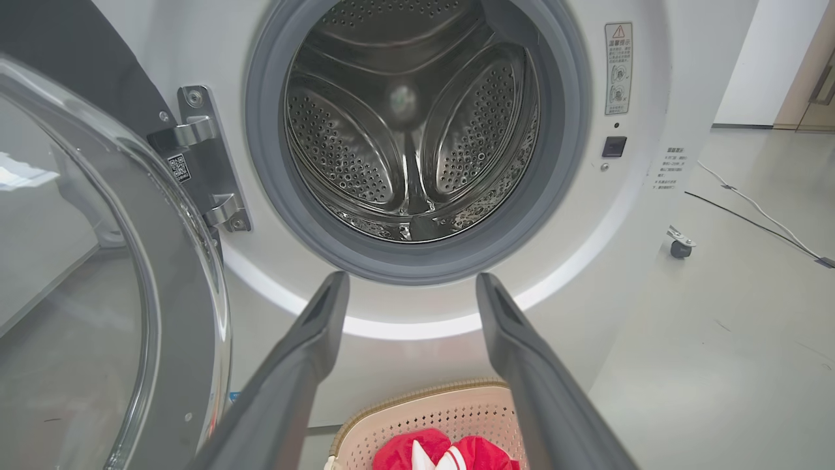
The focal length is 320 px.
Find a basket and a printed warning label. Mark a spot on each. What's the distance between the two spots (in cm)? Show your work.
Basket: at (465, 408), depth ≈ 44.4 cm
Printed warning label: at (618, 30), depth ≈ 26.1 cm
Difference across the image ≈ 42.7 cm
Depth difference = 44.4 − 26.1 = 18.3 cm
Total distance = √(difference across the image² + depth difference²) = √(42.7² + 18.3²) = 46.5 cm
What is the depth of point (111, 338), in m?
0.181
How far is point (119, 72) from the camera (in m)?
0.189
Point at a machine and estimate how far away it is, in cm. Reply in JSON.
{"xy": [305, 96], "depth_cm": 57.6}
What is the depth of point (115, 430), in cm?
18.4
